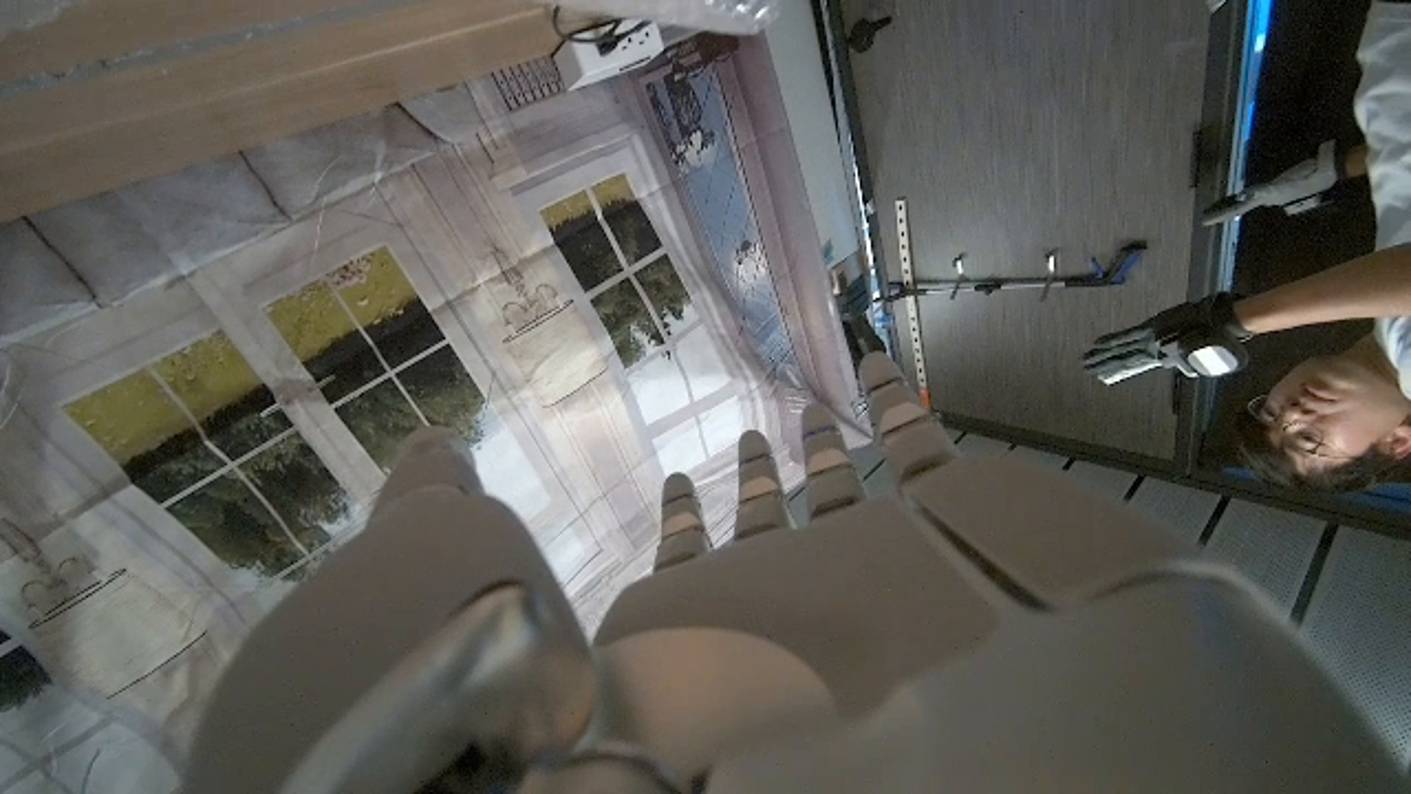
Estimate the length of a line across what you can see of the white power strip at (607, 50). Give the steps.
Actual size ≈ 14.7 cm
Edge pixels: (558, 67), (659, 33)
Size in the image = √((659 - 558)² + (67 - 33)²) = 107 px
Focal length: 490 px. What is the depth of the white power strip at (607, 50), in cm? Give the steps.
Depth = focal length · actual size / size in the image = 490 · 14.7 / 107 = 67.3 cm
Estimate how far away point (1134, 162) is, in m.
1.279
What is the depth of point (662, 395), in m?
0.809
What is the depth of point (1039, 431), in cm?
185.7
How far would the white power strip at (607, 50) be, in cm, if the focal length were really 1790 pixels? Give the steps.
Depth = focal length · actual size / size in the image = 1790 · 14.7 / 107 = 245.9 cm
